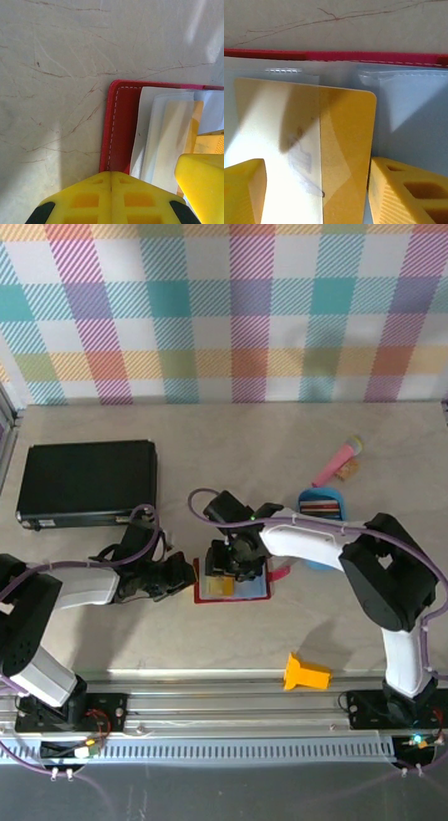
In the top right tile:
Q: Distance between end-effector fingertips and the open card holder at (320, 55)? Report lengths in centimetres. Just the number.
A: 4.6
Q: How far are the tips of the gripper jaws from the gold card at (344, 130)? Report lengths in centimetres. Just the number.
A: 2.3
